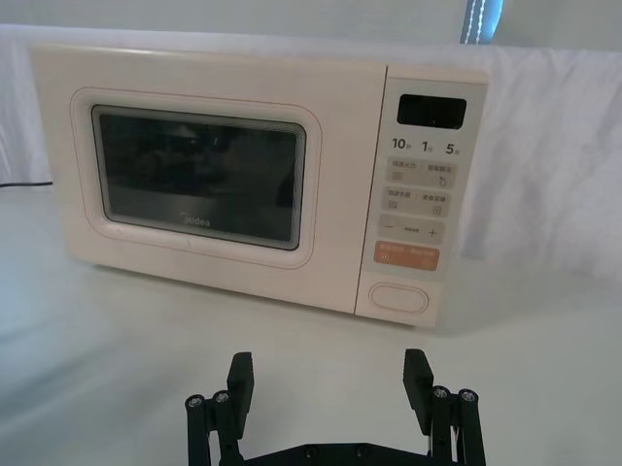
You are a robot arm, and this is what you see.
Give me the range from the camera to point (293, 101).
roughly 33.2 cm
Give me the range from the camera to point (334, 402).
roughly 30.3 cm
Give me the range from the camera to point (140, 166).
roughly 39.2 cm
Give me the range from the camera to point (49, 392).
roughly 29.1 cm
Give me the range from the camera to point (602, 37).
roughly 57.6 cm
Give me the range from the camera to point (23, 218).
roughly 58.7 cm
